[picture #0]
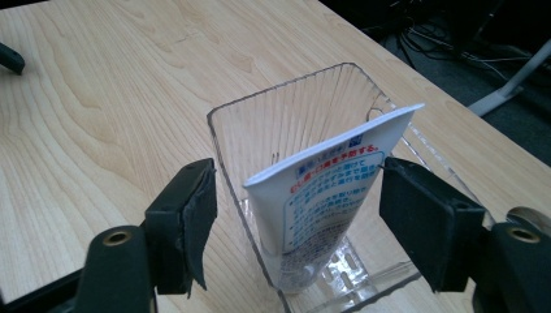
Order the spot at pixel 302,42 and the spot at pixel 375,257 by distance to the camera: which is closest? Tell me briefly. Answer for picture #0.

Looks like the spot at pixel 375,257.

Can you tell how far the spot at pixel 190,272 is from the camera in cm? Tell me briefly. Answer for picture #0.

Estimated at 7.2 cm.

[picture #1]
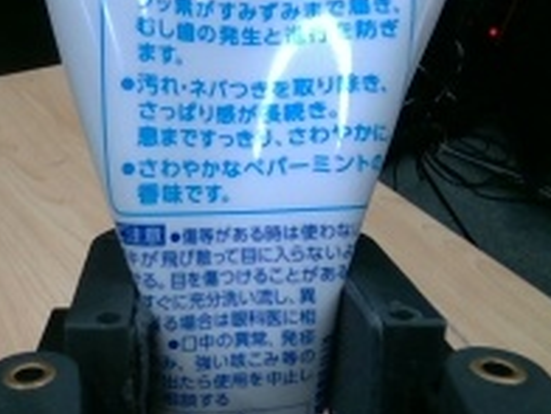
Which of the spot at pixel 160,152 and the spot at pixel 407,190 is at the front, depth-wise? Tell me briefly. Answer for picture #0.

The spot at pixel 407,190.

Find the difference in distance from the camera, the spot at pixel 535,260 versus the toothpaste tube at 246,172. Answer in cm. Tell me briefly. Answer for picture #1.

by 163.3 cm

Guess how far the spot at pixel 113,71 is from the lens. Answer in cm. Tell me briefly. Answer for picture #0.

I'd estimate 30.9 cm.

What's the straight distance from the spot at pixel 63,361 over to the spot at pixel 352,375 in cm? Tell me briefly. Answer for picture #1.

The distance is about 3.8 cm.

